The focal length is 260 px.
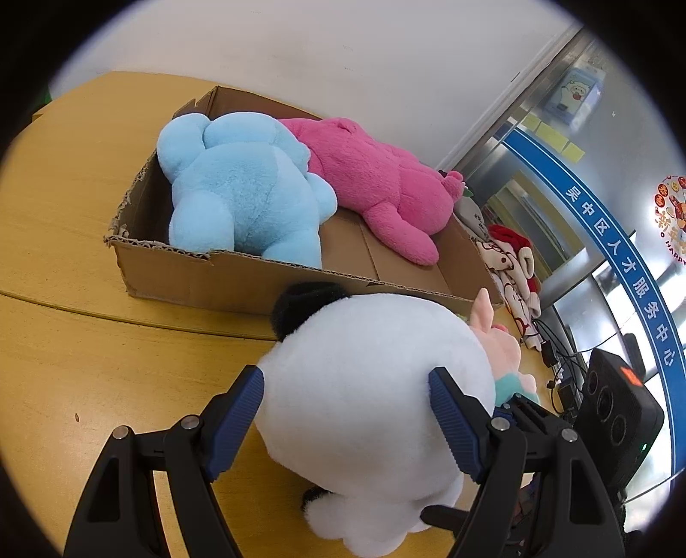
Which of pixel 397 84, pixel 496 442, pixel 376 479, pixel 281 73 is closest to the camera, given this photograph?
pixel 496 442

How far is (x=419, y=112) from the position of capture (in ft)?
2.463

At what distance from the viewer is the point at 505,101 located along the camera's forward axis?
699 mm

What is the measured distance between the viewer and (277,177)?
0.164 m

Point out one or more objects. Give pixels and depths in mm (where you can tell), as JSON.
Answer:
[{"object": "cardboard box", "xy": [240, 278], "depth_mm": 153}, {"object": "wooden bench", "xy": [86, 343]}, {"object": "blue plush", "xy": [244, 192], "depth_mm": 151}, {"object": "pink plush", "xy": [377, 184], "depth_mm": 331}]

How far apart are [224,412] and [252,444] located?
4.09 inches

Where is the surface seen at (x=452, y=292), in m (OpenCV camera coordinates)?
(0.182, -0.008, 0.420)

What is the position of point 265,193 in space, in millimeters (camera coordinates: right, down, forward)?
(-52, -68, 158)

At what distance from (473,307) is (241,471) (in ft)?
0.963

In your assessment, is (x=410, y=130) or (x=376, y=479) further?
(x=410, y=130)

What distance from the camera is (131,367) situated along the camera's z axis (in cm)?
13.4

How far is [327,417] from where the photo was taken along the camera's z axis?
110 millimetres

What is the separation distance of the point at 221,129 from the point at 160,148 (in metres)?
0.056

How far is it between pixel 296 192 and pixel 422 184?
0.249 meters

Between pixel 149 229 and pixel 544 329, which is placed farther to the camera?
pixel 544 329

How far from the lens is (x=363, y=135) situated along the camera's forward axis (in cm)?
31.8

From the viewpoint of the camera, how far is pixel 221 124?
6.77 inches

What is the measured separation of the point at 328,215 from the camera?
24.6 cm
